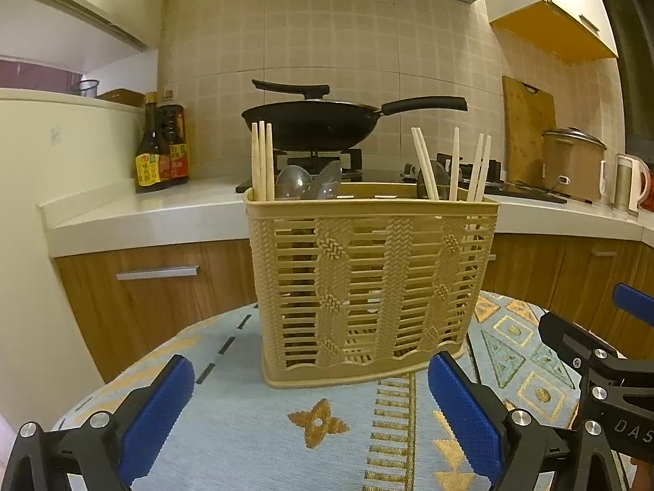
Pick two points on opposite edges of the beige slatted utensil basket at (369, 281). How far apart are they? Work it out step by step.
True span: about 16.5 cm
Opposite edges: (369, 183), (382, 377)
Span in the image = sqrt((382 - 369)^2 + (377 - 183)^2) = 194 px
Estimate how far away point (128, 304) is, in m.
0.429
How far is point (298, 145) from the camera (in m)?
0.594
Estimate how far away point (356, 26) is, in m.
0.732
